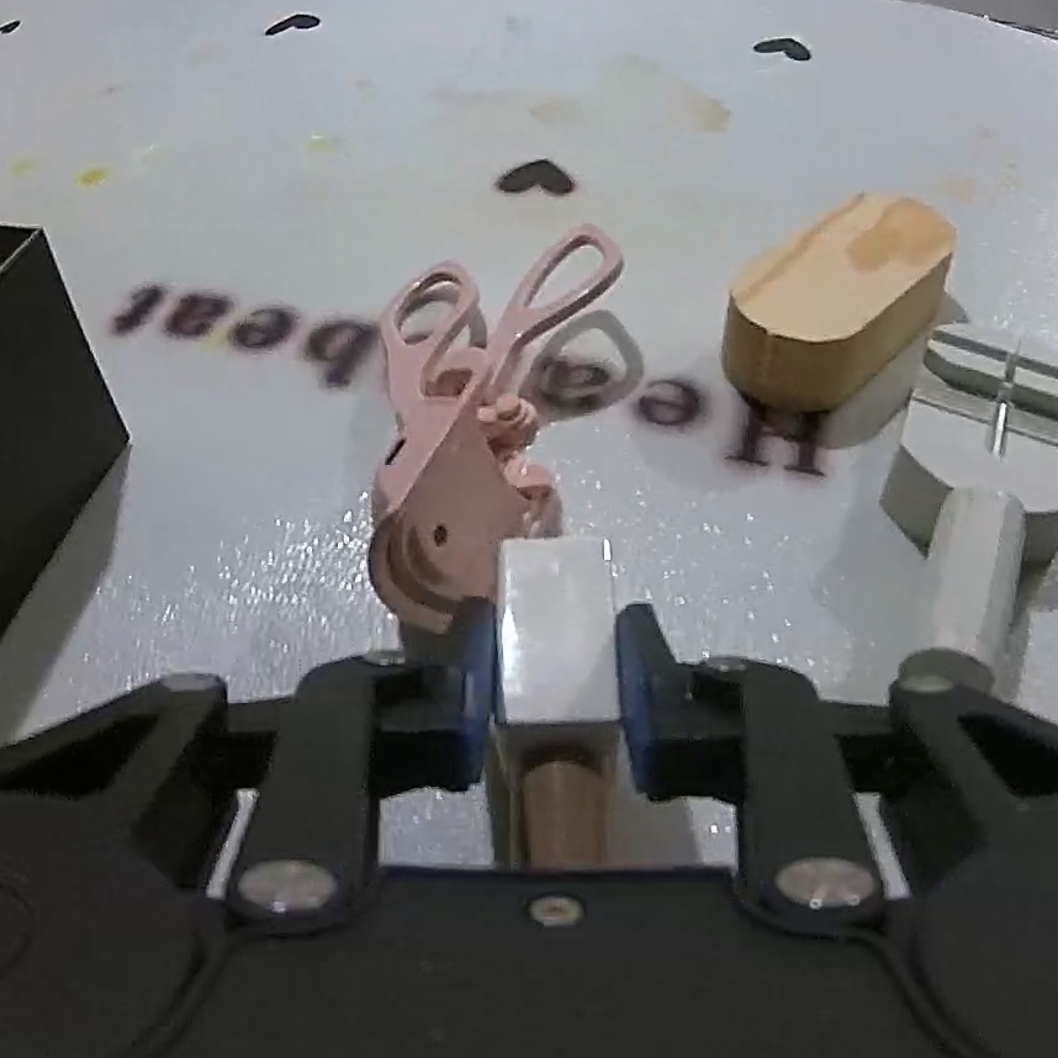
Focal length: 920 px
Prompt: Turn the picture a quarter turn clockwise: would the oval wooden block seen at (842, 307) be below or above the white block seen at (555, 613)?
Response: below

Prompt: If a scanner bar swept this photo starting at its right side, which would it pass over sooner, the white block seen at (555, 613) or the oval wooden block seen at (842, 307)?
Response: the oval wooden block

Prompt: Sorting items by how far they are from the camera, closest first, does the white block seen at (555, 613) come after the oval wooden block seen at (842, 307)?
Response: no

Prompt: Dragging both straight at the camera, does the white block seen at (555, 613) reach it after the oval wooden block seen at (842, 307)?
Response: no

